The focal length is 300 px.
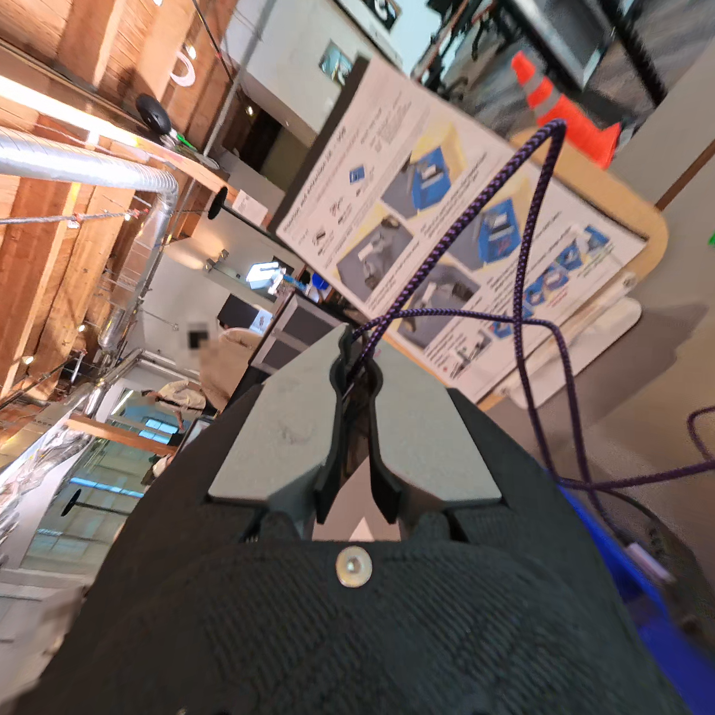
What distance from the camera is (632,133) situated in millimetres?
1546

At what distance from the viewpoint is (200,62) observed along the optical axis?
4.515 metres

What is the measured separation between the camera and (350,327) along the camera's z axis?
131 mm

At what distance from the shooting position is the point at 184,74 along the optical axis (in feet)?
12.733

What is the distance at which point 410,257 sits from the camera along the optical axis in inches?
17.30

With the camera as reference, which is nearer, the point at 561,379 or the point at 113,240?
the point at 561,379

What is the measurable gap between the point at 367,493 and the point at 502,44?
5.602 meters

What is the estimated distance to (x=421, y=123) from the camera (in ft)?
1.342

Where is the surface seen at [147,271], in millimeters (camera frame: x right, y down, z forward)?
(-3401, -1397, 4862)

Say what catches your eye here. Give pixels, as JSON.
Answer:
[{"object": "purple braided usb cable", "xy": [521, 247]}]

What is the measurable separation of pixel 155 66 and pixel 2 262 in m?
2.866

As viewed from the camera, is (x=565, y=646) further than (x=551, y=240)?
No

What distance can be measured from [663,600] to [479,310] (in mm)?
331

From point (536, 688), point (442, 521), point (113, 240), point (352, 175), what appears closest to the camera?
point (536, 688)

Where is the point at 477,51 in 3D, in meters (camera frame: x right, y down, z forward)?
(1.779, -4.540, 4.457)

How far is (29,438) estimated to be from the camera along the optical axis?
420.0cm

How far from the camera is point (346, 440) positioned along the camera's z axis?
2365 mm

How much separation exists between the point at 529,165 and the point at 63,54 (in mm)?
4319
